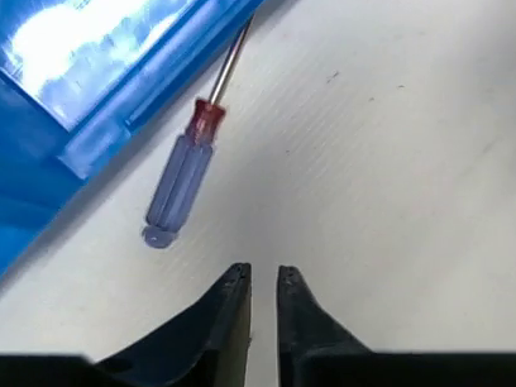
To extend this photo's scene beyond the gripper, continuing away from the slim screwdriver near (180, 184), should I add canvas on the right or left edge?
right
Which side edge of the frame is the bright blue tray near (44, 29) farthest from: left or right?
right
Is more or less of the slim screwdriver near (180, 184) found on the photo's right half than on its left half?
less
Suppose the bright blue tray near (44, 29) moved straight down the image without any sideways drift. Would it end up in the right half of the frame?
no
